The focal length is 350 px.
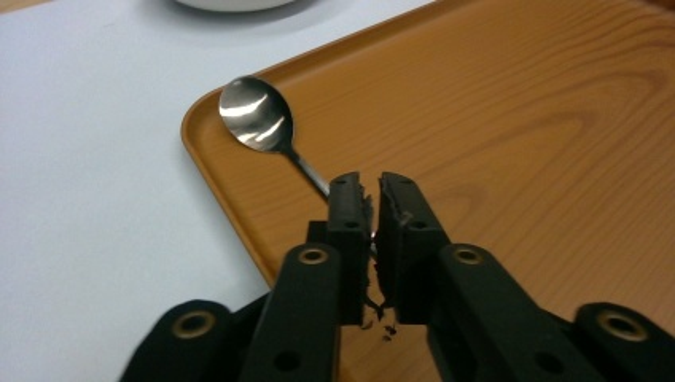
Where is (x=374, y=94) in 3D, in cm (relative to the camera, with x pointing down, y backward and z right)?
(-6.4, -22.8, 2.5)

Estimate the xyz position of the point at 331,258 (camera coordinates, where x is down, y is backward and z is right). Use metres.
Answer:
(0.014, -0.074, -0.001)

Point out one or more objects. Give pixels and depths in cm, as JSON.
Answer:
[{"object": "metal spoon", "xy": [260, 120], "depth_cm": 19.9}]

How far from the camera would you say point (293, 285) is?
66mm

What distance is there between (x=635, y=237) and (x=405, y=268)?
15.3cm

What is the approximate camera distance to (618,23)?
0.274 meters

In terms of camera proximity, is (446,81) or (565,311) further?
(446,81)

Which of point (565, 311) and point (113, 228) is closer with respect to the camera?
point (565, 311)

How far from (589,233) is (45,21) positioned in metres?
0.433

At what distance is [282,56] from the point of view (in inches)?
10.25

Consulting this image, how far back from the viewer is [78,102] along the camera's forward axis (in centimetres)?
23.4

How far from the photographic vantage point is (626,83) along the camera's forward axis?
231 mm

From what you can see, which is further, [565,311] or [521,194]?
[521,194]

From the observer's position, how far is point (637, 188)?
18.2 centimetres

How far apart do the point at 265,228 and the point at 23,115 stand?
19.5cm

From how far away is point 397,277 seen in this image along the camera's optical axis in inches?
3.22

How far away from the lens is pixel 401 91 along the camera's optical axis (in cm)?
22.9

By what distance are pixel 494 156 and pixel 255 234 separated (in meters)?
0.138
